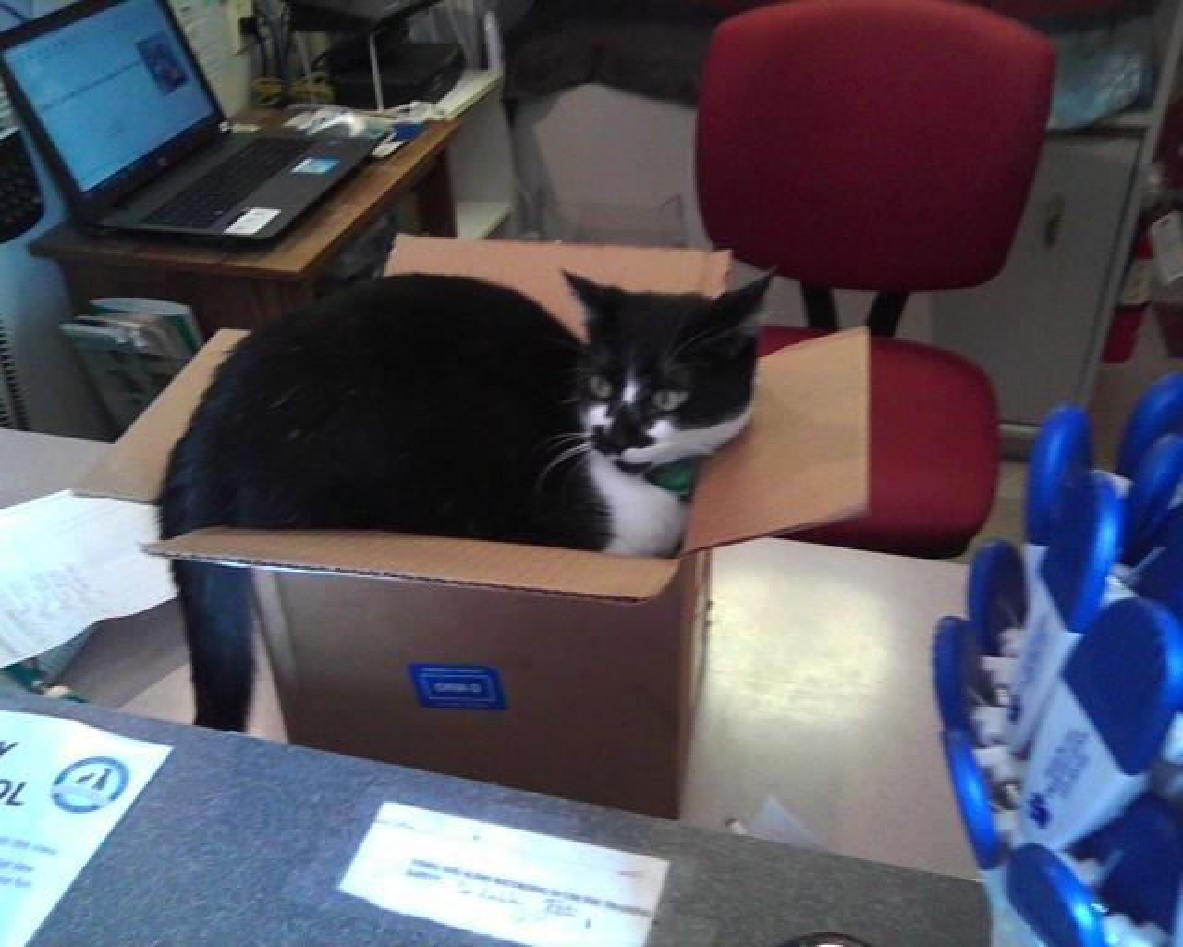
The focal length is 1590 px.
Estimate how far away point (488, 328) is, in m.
1.256
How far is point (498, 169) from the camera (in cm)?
229.4
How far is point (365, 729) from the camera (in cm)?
108.8
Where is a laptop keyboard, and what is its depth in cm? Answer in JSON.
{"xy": [228, 184], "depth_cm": 178.8}
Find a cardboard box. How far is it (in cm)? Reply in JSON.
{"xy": [524, 598], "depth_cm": 99.8}
